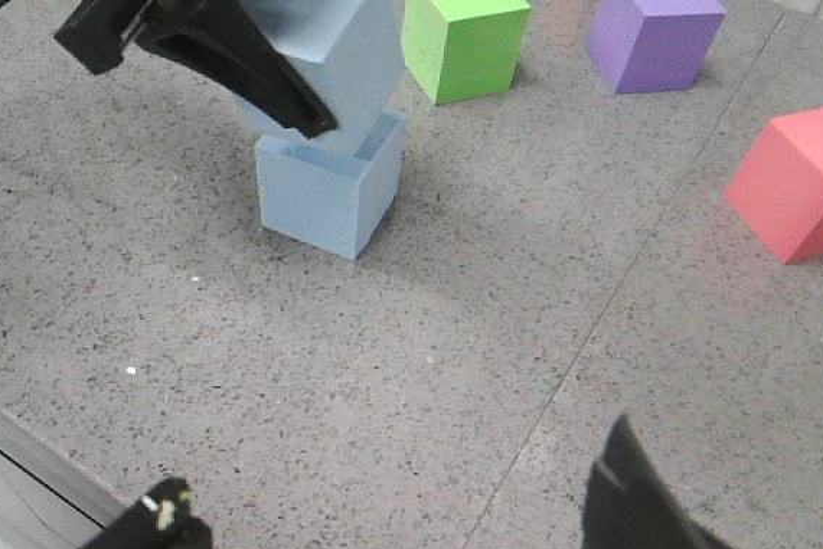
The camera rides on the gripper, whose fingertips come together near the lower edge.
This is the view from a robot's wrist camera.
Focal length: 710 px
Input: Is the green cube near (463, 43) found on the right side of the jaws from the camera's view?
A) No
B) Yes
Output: B
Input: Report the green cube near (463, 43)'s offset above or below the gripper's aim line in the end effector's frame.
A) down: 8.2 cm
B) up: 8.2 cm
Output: B
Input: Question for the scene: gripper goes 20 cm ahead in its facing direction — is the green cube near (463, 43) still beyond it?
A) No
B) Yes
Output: B
